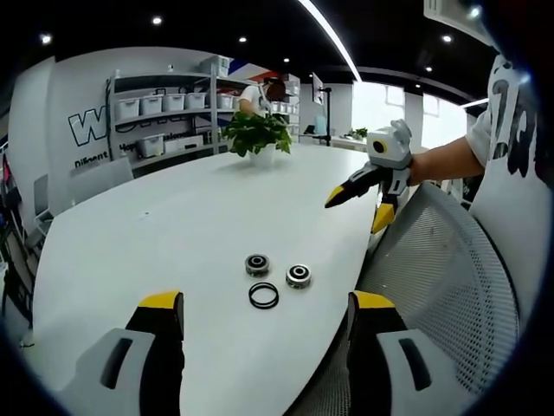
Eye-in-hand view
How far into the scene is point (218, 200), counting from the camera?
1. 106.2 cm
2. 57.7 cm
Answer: 2
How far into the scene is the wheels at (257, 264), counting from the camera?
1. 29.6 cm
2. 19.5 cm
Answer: 1
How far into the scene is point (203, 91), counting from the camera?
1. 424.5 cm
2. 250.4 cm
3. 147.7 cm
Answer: 2
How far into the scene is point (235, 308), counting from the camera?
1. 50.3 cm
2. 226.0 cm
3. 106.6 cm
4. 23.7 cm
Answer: 4
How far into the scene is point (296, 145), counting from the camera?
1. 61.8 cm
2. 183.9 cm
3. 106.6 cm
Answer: 2
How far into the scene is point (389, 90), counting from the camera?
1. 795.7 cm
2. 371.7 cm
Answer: 2
